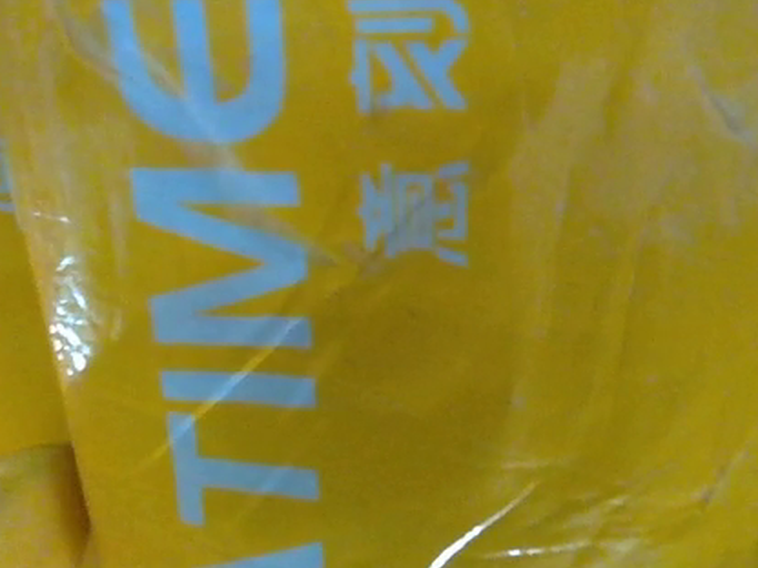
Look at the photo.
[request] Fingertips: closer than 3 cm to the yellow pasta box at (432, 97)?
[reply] Nope
